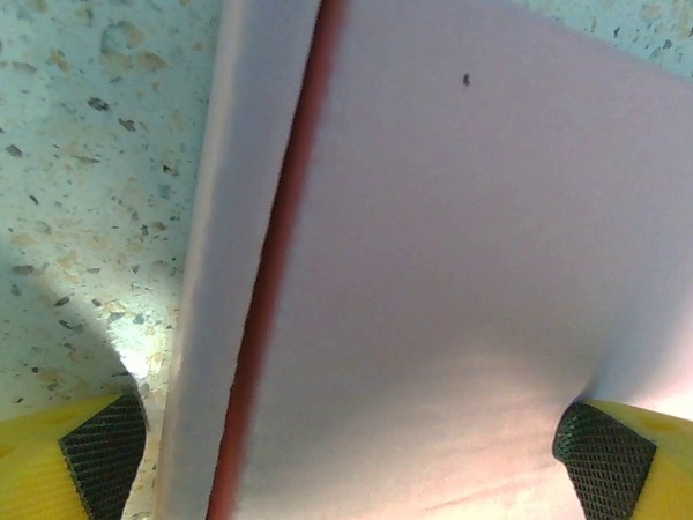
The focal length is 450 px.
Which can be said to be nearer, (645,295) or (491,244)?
(491,244)

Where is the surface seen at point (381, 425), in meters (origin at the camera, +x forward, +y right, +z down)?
(0.110, 0.009, 0.041)

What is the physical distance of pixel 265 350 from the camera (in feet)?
0.302

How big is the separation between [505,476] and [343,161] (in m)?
0.111

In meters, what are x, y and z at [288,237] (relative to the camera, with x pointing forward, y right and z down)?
(0.085, -0.011, -0.004)

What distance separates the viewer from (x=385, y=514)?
12.6 centimetres

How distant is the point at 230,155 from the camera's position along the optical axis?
0.076 metres

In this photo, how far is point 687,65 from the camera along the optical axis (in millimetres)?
110

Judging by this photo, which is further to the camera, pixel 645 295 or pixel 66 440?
pixel 645 295

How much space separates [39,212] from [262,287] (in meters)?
0.039

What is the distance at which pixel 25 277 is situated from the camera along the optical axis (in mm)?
76

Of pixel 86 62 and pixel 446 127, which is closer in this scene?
pixel 86 62

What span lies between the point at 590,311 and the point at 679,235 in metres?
0.033

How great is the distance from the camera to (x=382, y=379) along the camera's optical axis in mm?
105

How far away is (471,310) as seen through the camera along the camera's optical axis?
4.15 inches

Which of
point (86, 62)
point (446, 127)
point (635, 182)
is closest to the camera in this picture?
point (86, 62)

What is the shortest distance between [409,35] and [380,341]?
2.43 inches

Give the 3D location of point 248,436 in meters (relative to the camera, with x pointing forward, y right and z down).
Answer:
(0.099, -0.022, 0.039)

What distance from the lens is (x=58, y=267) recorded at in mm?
77

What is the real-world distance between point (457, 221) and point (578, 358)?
2.44 inches

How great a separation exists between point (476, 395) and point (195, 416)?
2.72 inches

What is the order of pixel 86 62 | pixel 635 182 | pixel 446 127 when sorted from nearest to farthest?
pixel 86 62, pixel 446 127, pixel 635 182

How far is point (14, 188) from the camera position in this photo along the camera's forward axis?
0.070m
